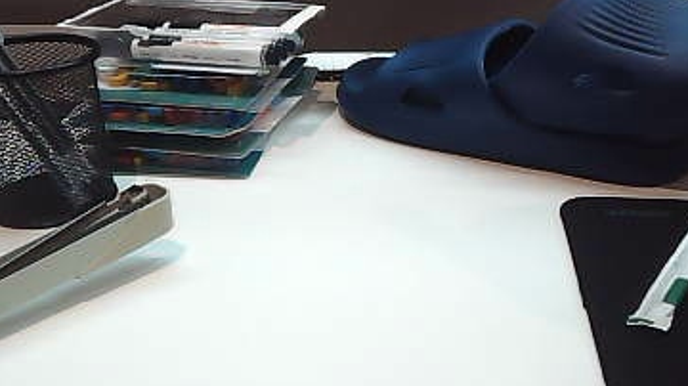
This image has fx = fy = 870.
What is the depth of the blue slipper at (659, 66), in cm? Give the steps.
Physical span ~ 9.1 cm
Edge pixels: (635, 137), (682, 1)
Apparent span = sqrt((682 - 635)**2 + (137 - 1)**2) = 144 px
Depth = focal length * physical span / apparent span = 870 * 9.1 / 144 = 55.0 cm
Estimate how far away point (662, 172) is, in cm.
54.7
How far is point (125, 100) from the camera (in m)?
0.615
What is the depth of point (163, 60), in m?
0.628
